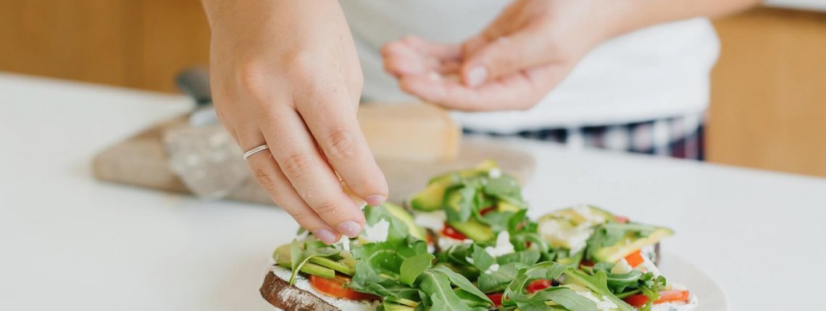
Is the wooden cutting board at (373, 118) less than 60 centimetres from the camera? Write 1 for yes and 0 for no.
0
